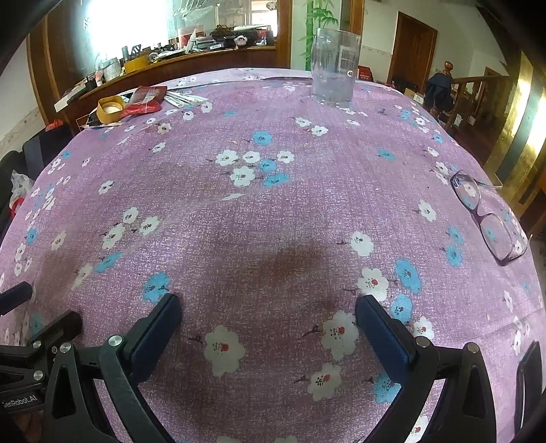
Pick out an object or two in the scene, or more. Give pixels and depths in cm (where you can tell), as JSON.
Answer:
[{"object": "red packet", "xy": [145, 99], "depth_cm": 31.5}, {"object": "yellow tape roll", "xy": [109, 107]}, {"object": "clear glass mug", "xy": [334, 73]}]

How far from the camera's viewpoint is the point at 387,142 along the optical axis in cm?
23.4

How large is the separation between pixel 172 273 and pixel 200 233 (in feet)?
0.115

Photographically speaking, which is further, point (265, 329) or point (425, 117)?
point (425, 117)

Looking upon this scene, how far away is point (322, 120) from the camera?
26.2 cm

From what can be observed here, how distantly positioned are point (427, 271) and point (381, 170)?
4.62 inches

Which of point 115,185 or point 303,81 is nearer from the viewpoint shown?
point 115,185

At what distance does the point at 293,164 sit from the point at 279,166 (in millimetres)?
14

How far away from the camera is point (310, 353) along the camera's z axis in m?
0.096

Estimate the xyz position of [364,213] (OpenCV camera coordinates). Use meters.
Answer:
(0.076, -0.018, 0.155)

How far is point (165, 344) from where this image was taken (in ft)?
0.273

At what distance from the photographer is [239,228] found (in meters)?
0.146

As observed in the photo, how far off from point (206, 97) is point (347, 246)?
38.8 cm

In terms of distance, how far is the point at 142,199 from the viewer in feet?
0.541

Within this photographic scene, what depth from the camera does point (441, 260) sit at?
0.416 ft

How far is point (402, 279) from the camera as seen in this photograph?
0.120 metres

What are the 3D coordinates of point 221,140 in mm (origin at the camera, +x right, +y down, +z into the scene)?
(-56, -111, 222)

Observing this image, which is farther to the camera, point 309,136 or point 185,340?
point 309,136
